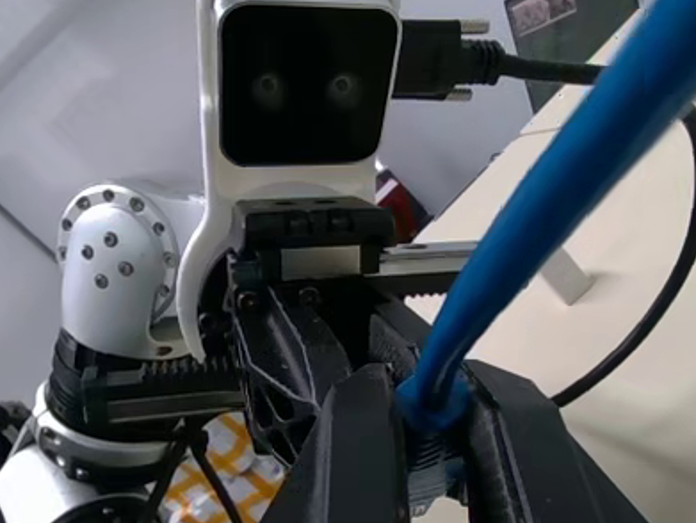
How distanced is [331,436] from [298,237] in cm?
9.3

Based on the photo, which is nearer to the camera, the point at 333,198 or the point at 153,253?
the point at 333,198

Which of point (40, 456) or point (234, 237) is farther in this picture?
point (40, 456)

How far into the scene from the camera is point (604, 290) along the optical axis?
1.232 ft

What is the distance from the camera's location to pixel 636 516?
6.4 cm

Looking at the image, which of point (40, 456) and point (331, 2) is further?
point (40, 456)

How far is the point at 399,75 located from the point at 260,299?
6.9 centimetres

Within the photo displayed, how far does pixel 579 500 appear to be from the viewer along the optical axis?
0.065 metres

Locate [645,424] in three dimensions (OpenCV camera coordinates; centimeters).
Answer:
(12.0, 6.6, 27.6)

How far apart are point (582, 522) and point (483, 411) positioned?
1.8cm

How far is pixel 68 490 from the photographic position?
11.96 inches

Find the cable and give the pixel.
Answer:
(442, 399)

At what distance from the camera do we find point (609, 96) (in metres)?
0.050

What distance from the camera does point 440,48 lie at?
0.183 metres

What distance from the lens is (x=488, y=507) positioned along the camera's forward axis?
0.069 m

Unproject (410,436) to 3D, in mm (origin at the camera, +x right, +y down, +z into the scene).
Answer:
(8, 22, 86)

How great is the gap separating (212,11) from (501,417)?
11.2 cm

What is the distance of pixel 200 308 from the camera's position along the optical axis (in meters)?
0.185
